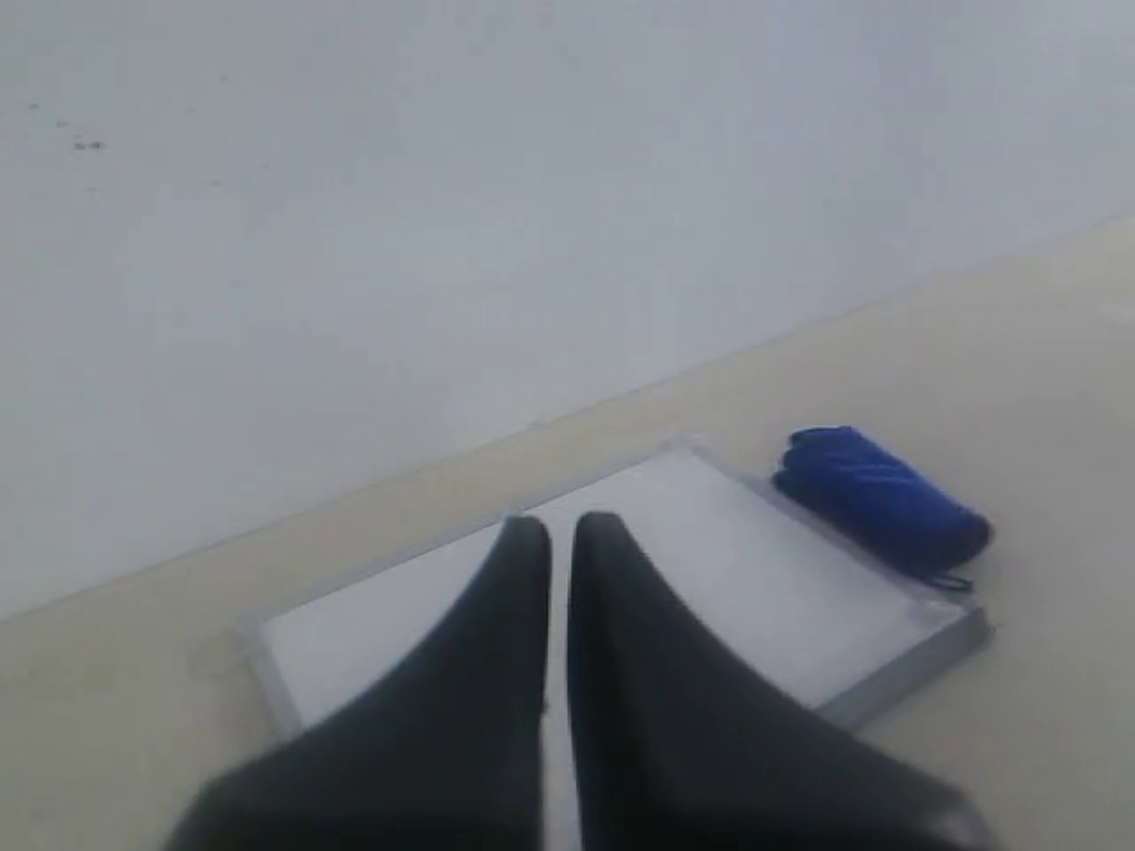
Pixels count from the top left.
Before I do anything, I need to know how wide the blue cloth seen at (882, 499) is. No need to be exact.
70 millimeters.

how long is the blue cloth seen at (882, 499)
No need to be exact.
161 millimeters.

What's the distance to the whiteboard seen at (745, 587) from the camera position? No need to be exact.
610 millimeters.

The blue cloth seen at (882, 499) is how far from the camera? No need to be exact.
639 millimeters.

